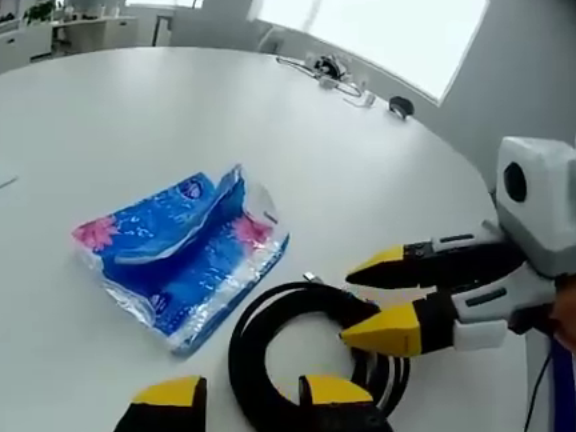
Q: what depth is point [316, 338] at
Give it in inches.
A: 6.7 in.
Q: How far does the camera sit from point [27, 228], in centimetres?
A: 14.0 cm.
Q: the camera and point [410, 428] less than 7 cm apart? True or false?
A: False.
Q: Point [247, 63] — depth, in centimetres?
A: 83.3 cm.
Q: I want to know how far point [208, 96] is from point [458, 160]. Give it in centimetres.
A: 102.8 cm.
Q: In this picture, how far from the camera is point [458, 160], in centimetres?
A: 101.9 cm.
